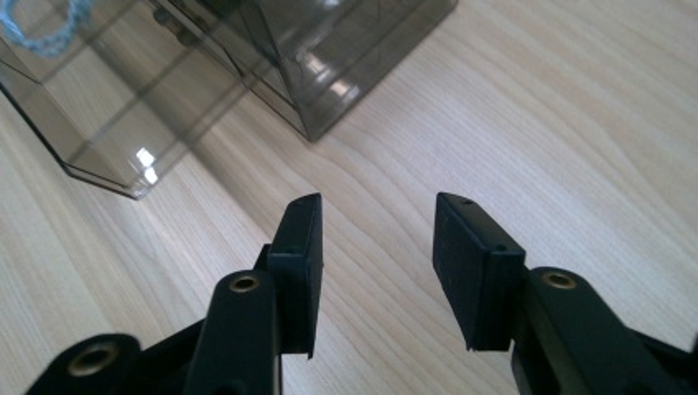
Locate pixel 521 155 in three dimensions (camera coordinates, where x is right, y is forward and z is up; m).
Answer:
(0.098, 0.203, 0.024)

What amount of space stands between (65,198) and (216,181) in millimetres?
97

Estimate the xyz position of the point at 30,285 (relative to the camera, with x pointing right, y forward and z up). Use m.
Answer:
(-0.182, 0.204, -0.051)

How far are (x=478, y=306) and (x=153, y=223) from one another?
19.5cm

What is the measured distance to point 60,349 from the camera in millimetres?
192

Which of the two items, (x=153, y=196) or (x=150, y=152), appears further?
(x=153, y=196)

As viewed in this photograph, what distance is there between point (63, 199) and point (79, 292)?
60 millimetres

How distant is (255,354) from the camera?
52mm

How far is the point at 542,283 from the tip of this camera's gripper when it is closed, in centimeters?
5.4

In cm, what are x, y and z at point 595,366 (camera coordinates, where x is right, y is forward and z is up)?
(3.4, 4.9, -2.3)

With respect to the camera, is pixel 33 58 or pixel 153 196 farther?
pixel 33 58

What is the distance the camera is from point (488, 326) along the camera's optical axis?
75 mm

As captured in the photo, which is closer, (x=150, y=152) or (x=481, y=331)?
(x=481, y=331)

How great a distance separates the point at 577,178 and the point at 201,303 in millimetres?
217

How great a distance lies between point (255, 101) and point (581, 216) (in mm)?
200

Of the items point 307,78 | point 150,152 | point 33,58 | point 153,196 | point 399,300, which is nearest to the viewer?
point 150,152

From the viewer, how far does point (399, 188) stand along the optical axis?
20.3cm

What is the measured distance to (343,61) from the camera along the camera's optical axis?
178mm

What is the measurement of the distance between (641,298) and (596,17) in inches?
6.83

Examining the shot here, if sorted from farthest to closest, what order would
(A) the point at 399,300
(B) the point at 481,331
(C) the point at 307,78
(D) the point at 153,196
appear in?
1. (D) the point at 153,196
2. (A) the point at 399,300
3. (C) the point at 307,78
4. (B) the point at 481,331

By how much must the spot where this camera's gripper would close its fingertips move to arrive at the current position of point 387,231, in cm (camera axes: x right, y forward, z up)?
(1.3, 8.4, -1.2)

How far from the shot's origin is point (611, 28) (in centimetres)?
22.4

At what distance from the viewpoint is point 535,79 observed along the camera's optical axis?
8.52 inches

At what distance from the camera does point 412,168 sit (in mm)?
206

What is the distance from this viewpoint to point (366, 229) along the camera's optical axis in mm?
197

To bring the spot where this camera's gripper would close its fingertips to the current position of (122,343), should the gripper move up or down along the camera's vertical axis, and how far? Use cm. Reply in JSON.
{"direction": "down", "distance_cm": 1.7}

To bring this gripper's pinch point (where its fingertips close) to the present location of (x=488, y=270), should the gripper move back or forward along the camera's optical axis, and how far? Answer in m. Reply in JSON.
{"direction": "back", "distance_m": 0.041}
